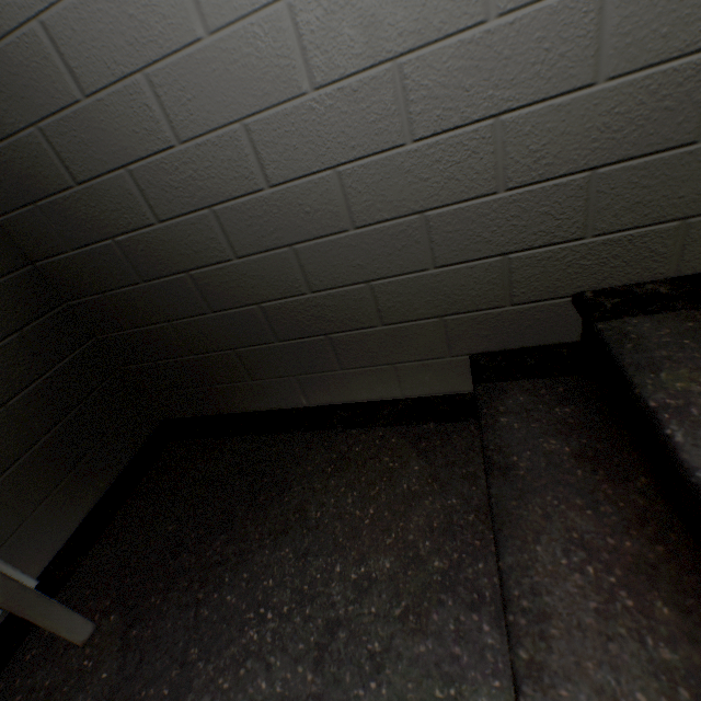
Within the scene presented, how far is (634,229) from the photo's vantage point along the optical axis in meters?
0.88

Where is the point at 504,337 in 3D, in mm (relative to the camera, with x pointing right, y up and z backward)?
(495, 41, -1128)

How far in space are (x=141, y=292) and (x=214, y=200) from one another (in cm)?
50

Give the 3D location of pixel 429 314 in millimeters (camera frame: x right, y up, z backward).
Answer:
(255, 114, -1127)

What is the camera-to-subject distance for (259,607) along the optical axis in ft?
2.97

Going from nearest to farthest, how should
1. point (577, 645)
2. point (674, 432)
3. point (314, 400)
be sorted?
point (577, 645) → point (674, 432) → point (314, 400)

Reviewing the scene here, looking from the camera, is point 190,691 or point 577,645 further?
point 190,691

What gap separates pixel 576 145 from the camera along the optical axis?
797 mm

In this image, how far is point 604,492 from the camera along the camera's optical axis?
0.72m

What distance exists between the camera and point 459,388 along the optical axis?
1287 mm

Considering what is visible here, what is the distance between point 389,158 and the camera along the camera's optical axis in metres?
0.88

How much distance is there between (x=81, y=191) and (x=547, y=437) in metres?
1.51

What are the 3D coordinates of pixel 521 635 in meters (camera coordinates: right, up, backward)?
(0.28, -0.47, -0.58)

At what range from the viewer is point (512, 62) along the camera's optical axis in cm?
73

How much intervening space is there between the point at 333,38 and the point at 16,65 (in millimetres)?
843

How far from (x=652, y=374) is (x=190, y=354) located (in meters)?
1.46

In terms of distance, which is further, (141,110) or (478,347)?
(478,347)

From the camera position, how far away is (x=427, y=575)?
0.85m

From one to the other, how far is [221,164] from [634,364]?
112 centimetres

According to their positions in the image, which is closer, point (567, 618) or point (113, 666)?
point (567, 618)

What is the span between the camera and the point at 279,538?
104cm

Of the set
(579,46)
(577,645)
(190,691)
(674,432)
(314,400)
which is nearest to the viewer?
(577,645)

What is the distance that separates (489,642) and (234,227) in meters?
1.21
